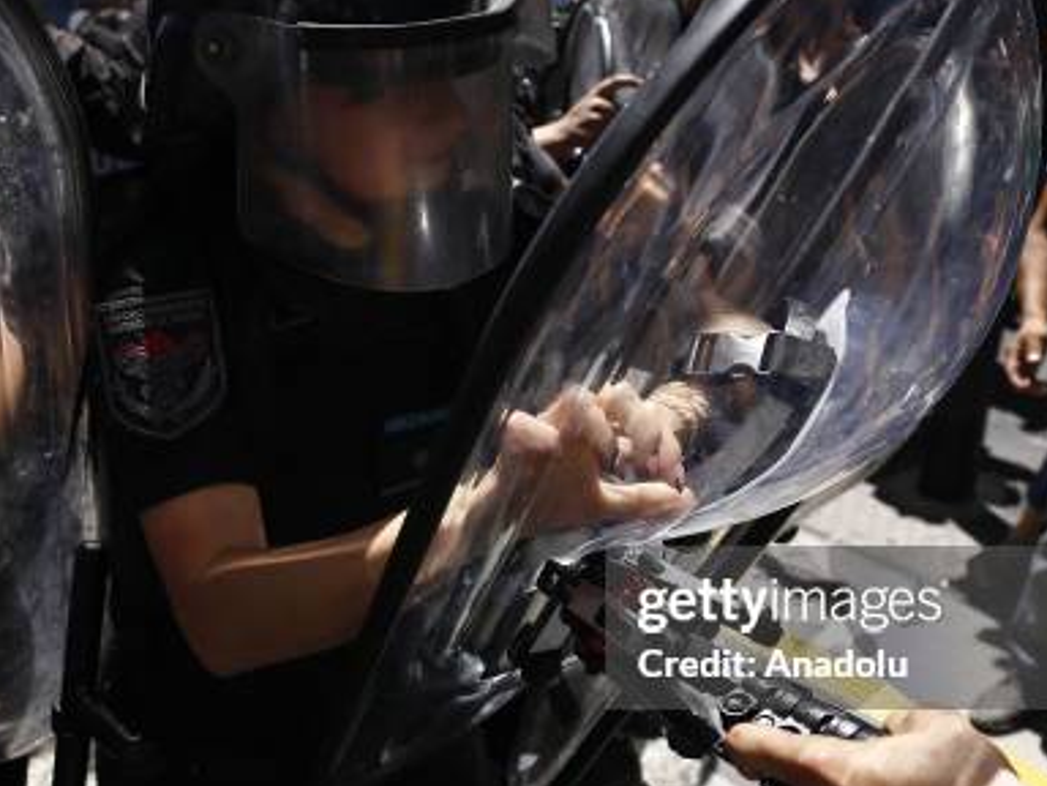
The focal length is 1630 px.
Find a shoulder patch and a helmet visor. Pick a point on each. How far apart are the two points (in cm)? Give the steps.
Shoulder patch: pixel (162, 361), depth ≈ 123.6 cm
Helmet visor: pixel (372, 143), depth ≈ 125.0 cm
Difference in the image plane ≈ 23.1 cm
Depth difference = 125.0 - 123.6 = 1.4 cm
Distance = sqrt(difference in the image plane^2 + depth difference^2) = sqrt(23.1^2 + 1.4^2) = 23.1 cm
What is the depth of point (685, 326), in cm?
107.4
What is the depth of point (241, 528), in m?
1.23
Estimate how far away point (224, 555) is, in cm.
121.8
